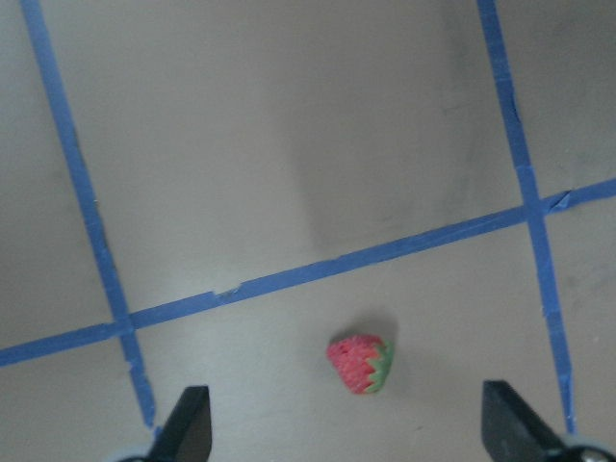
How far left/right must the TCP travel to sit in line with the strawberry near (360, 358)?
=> 14 millimeters right
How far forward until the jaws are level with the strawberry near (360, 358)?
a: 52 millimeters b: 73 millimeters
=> b: 73 millimeters
